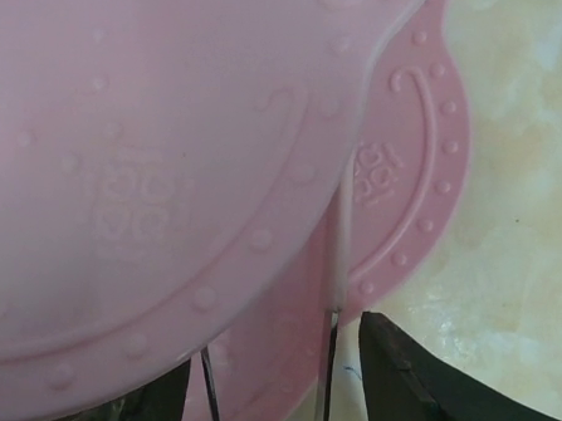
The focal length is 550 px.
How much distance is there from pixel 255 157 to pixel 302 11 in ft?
0.068

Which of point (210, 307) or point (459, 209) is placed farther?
point (459, 209)

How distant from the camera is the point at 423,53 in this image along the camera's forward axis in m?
0.166

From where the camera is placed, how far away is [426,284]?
0.578 ft

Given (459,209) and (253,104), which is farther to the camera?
(459,209)

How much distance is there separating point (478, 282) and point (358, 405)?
0.183ft

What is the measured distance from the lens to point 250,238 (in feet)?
0.234

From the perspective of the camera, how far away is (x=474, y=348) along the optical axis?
17.3cm

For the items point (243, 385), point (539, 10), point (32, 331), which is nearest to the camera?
point (32, 331)

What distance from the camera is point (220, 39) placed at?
3.00 inches

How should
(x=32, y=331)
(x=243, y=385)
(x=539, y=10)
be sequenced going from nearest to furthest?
1. (x=32, y=331)
2. (x=243, y=385)
3. (x=539, y=10)

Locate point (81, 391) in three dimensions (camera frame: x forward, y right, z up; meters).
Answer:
(0.069, -0.026, -0.023)

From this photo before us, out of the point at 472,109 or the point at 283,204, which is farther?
the point at 472,109

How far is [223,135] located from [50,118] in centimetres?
2.5

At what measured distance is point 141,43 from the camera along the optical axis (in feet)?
0.255

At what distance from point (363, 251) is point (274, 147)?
0.099 metres

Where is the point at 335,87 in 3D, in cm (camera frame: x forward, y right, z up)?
(7.3, 0.7, 1.6)

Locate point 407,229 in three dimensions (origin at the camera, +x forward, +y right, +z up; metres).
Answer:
(0.165, 0.039, -0.006)

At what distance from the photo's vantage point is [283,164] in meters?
0.072

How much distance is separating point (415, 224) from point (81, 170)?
0.113m

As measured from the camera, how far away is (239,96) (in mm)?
75

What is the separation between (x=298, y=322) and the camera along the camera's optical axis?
0.545 feet
